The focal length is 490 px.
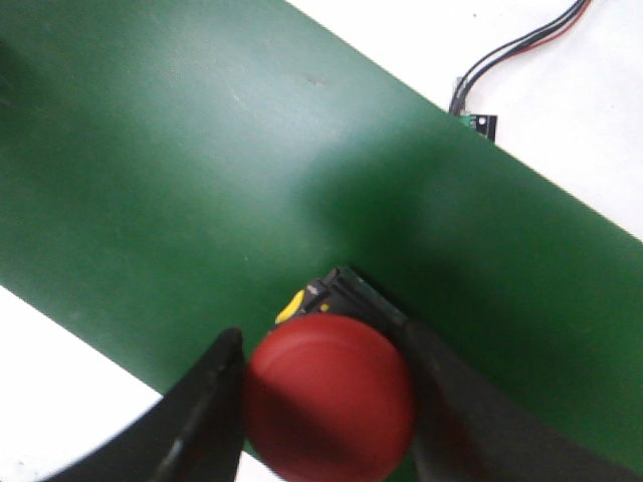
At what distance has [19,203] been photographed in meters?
0.194

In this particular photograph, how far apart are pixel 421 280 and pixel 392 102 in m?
0.065

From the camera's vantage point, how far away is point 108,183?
0.189 m

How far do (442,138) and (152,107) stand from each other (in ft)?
0.349

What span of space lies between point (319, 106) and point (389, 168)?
1.31 inches

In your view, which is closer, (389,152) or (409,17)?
(389,152)

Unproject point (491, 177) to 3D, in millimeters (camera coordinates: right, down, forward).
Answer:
(61, -18, 174)

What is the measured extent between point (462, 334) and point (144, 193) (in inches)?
5.12

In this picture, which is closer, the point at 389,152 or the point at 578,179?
the point at 389,152

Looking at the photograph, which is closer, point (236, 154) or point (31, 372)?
point (236, 154)

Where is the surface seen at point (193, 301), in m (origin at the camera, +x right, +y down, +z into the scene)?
(-0.048, 0.028, 0.190)

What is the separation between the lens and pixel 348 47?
6.87 inches

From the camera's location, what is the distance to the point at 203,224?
0.187 meters

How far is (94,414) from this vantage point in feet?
0.901

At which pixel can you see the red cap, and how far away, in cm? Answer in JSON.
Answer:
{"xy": [329, 396], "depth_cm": 9.6}

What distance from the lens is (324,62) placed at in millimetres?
176

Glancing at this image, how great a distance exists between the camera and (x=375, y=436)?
9.5 centimetres

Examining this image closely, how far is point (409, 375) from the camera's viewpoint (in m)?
0.099
